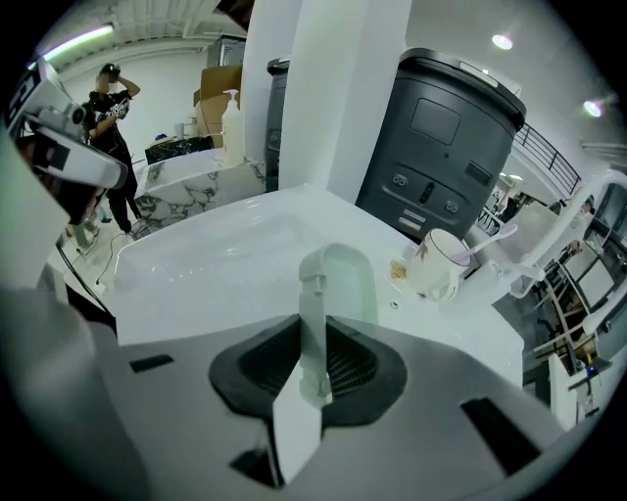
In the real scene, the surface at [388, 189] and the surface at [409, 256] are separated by 15.0 inches, point to point.
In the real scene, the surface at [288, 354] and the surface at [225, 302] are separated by 6.0 inches, point to point.
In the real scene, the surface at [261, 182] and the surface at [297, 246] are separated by 15.1 inches, point to point.
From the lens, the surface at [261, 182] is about 21.6 inches away.
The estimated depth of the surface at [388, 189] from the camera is 20.8 inches.
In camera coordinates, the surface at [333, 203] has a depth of 13.7 inches.
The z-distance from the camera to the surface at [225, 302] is 7.6 inches.
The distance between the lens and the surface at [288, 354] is 3.5 inches.
